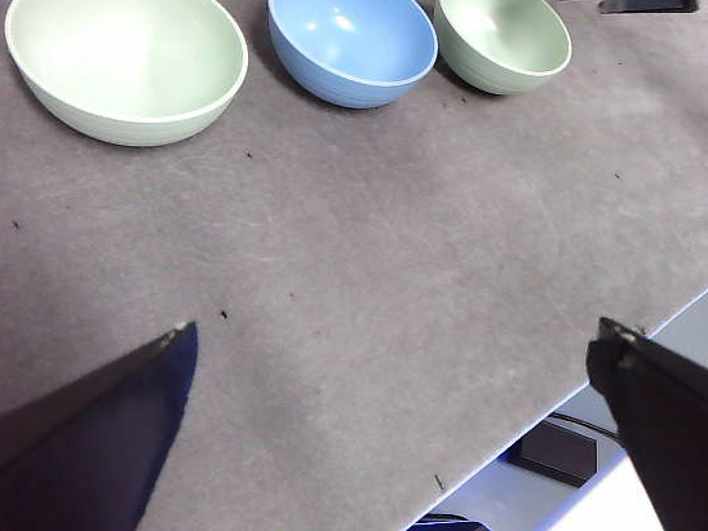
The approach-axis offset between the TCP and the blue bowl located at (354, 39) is 41 cm.
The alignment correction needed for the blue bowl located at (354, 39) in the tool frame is 4 cm to the left and 4 cm up.
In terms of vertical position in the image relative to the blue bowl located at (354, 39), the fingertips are further down.
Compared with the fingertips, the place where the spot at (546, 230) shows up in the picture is higher.
